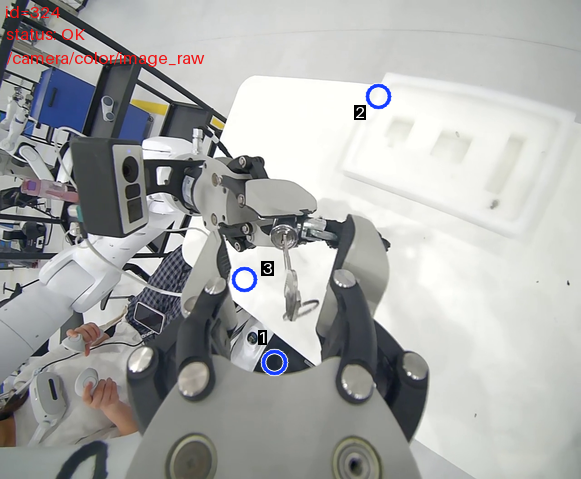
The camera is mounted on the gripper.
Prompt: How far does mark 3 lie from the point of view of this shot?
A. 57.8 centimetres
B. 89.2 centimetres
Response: A

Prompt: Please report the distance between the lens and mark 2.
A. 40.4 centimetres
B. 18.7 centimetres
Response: A

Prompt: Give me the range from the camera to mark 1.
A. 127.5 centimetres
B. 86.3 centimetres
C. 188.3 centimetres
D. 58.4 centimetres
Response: B

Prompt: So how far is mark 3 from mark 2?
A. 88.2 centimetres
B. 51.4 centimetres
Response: B

